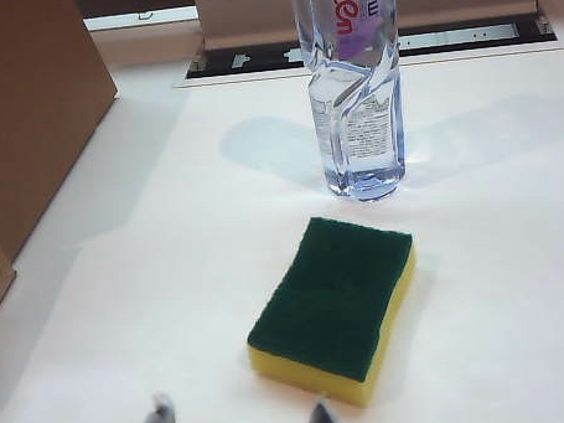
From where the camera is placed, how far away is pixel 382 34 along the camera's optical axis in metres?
0.324

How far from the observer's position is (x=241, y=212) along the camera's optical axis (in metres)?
0.430

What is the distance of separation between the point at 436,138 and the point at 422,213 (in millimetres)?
87

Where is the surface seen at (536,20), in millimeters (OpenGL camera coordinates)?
(252, 190, -549)

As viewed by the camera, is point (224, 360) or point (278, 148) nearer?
point (224, 360)

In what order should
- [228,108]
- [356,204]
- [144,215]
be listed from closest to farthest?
[356,204], [144,215], [228,108]

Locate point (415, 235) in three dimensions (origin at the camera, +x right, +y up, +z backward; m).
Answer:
(0.091, -0.016, -0.382)

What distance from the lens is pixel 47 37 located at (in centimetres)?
48.0

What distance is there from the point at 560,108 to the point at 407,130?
122mm

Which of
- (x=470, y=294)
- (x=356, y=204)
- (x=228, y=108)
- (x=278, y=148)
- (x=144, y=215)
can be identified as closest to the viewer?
(x=470, y=294)

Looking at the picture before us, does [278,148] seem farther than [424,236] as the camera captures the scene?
Yes

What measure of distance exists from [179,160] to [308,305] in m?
0.222

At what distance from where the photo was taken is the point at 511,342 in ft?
1.026

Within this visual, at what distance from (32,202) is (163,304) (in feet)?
0.516

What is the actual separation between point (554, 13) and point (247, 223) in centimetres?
38.6

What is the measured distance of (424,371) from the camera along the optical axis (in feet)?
1.020

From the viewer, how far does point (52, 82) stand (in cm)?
48.4

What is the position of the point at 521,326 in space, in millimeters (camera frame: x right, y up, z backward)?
(135, -65, -318)

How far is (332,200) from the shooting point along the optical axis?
0.421 metres

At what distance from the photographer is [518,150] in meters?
0.420

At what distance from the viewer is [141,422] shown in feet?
1.060

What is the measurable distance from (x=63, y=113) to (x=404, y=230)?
31.3 centimetres

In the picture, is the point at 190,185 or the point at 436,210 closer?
the point at 436,210
